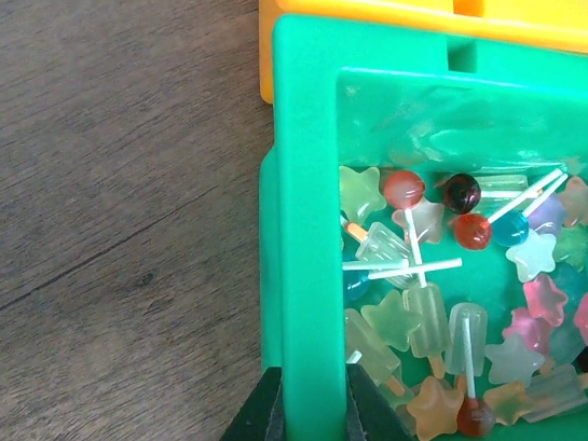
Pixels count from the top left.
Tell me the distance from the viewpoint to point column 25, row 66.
About 13.2 cm.
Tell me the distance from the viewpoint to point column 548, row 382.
About 15.2 cm.
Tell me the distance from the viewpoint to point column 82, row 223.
About 13.3 cm.
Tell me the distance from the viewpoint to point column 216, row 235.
About 14.3 cm.
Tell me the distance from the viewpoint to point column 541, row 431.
About 14.4 cm.
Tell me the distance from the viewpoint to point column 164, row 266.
About 13.8 cm.
